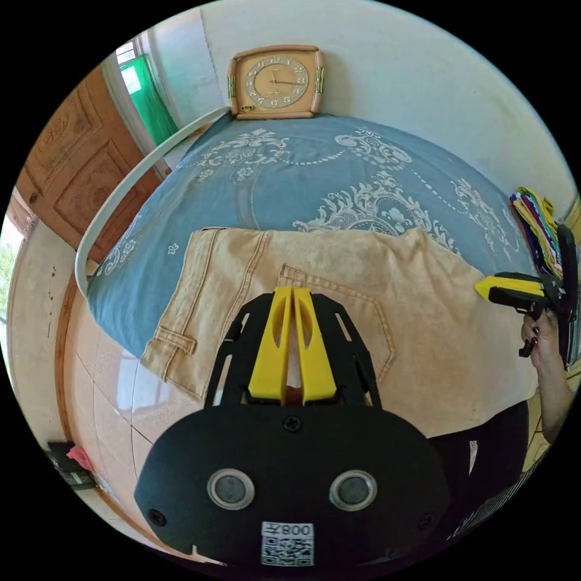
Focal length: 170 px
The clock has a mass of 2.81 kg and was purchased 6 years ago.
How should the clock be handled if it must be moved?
Grasp it firmly by both sides of its frame and keep pressure off its face.
Let me know the depth of point (365, 325). Report lengths in mm. Answer in a sentence.
That's 207 millimeters.
Depth to the bed at pixel (290, 175), please. Report lengths in mm. Tell me briefly.
Around 336 millimeters.
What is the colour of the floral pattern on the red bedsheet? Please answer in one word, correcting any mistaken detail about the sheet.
Blue
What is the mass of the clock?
2.81 kg
How far away from the viewer does point (218, 284) sit, in mm? Tell me briefly.
Roughly 223 millimeters from the viewpoint.
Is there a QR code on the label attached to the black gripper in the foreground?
Yes, the label on the black gripper bears a QR code.
